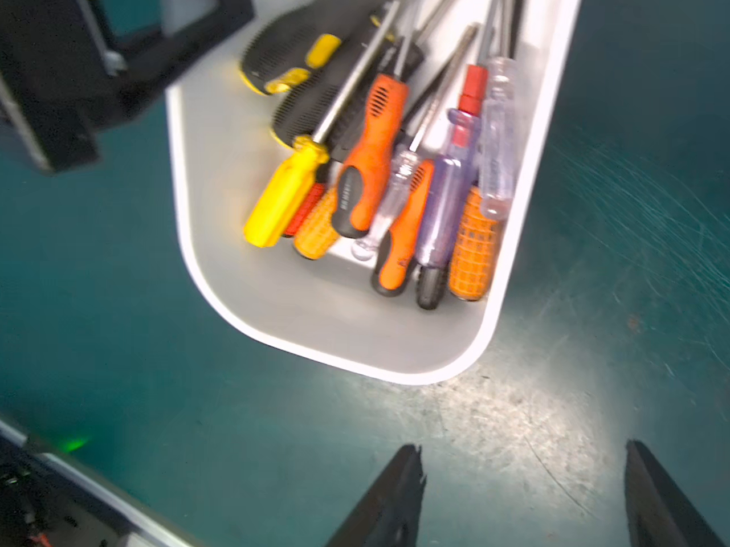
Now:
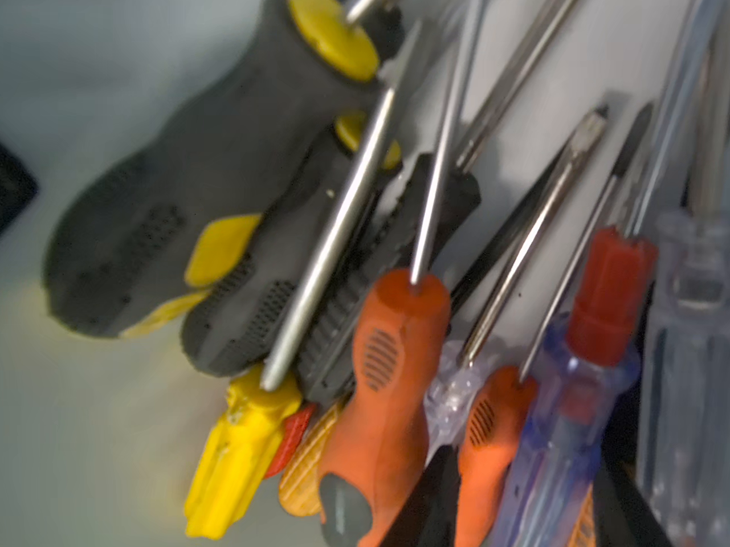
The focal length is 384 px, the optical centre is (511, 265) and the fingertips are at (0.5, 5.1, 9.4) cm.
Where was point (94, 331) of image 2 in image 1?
[256, 82]
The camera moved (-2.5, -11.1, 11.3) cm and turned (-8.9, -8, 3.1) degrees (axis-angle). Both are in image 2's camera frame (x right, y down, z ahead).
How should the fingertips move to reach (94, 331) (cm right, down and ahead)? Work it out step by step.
Same point in image 1: (256, 82)
Lens distortion: small, but non-square pixels can throw off triangulation
Depth ≈ 7.7 cm
Right of the camera = (x − centre x) × depth / focal length = (94 − 511) × 7.7 / 384 = -8.4 cm
Down from the camera = (y − centre y) × depth / focal length = (331 − 265) × 7.7 / 384 = 1.3 cm
Offset = (right, down, depth) − fingertips = (-8.4, 1.3, 7.7) − (0.5, 5.1, 9.4) = (-8.9, -3.8, -1.7) cm
Between the fingers? no
